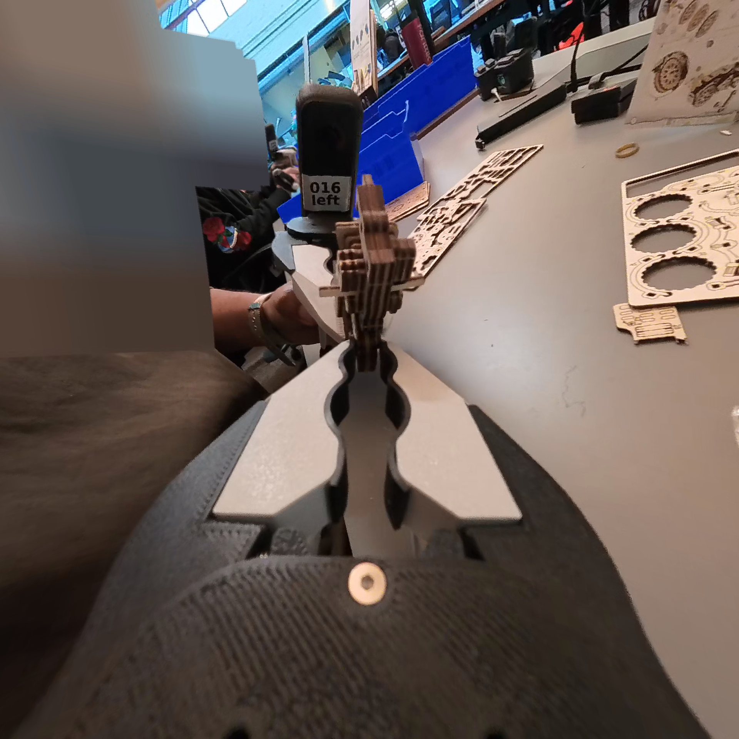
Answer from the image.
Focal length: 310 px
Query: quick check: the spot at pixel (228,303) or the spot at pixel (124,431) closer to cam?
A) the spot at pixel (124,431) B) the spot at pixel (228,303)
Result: A
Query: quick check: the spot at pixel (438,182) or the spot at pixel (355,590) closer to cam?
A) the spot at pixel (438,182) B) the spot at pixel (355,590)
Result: B
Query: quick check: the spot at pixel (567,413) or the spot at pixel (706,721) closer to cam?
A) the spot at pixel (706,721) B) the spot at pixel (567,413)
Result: A
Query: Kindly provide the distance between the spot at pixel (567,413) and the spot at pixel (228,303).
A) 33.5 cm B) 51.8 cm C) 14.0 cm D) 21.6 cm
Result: A
